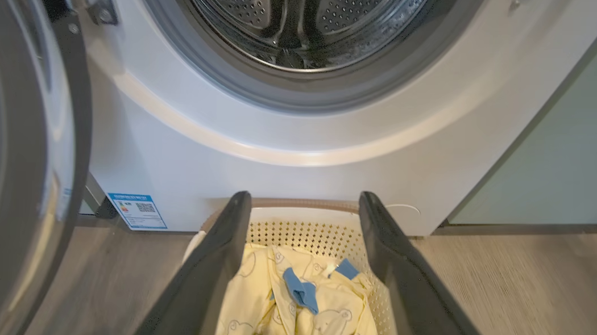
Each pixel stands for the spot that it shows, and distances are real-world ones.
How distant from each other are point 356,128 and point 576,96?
0.27 m

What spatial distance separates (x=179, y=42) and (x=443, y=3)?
0.27m

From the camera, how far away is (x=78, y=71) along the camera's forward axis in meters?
0.24

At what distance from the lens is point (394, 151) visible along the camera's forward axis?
0.38 m

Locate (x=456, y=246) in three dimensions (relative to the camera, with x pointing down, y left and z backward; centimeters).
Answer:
(17.2, -34.3, -59.6)

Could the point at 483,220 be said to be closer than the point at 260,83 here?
No

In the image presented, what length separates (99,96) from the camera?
0.31 m

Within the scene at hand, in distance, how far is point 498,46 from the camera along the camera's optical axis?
11.12 inches

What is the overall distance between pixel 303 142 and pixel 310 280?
0.706 ft

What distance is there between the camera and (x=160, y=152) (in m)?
0.38

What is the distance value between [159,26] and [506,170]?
0.49 metres

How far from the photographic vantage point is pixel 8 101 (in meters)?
0.17

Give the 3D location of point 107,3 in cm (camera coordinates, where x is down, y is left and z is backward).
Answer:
(-15.1, 17.6, -25.0)

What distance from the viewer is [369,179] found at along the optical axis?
0.42 meters

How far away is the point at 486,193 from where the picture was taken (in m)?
0.46

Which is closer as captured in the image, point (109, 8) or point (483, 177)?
point (109, 8)
